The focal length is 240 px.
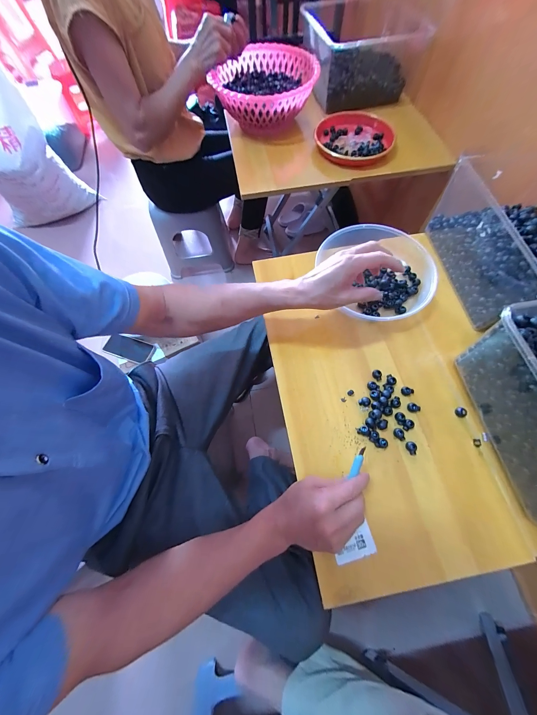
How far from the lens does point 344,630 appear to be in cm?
66.4

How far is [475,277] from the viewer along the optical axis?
1.434 feet

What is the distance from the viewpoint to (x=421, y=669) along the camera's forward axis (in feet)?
2.029

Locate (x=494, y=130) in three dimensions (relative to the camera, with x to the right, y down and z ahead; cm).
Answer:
(102.3, -102.9, 107.3)

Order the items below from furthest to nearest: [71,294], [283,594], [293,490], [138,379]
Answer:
[138,379], [283,594], [293,490], [71,294]

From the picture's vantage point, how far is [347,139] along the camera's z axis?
69.2 cm

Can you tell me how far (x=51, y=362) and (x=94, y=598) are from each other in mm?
290

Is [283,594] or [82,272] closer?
[82,272]

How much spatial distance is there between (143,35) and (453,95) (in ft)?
3.582

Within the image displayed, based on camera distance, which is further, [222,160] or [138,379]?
[222,160]

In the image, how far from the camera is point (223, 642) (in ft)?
3.059

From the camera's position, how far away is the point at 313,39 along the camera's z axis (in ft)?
3.145

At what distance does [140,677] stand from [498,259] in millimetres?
1697

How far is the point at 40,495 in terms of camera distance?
8.81 inches

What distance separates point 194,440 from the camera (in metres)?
0.500

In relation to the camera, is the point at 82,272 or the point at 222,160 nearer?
the point at 82,272

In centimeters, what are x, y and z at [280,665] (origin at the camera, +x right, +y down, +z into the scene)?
(2.8, 69.1, 53.2)

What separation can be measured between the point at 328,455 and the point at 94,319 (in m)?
0.377

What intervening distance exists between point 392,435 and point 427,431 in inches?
2.48

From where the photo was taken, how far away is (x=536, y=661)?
614 millimetres

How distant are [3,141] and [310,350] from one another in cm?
158.6

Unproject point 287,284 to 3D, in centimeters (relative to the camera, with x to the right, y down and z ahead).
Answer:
(2.8, -11.1, 35.7)

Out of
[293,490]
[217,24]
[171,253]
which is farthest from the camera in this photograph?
[171,253]
